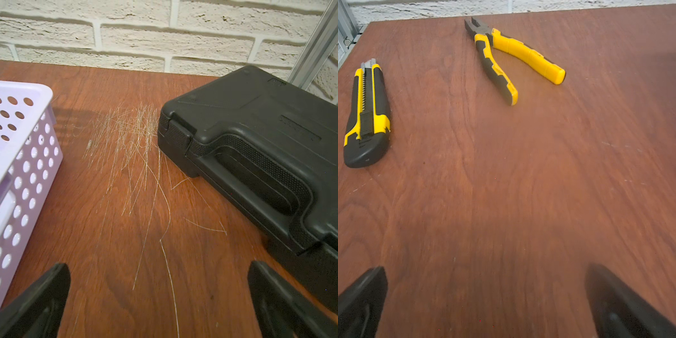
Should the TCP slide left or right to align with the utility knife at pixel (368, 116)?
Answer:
Left.
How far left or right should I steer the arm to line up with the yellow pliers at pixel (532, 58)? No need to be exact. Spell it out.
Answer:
Five centimetres to the right.
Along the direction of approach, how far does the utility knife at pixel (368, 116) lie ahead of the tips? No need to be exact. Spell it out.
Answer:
Fourteen centimetres.
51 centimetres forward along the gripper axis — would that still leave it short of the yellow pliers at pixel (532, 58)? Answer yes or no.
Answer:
No.
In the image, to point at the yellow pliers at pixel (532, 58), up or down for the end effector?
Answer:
Up.
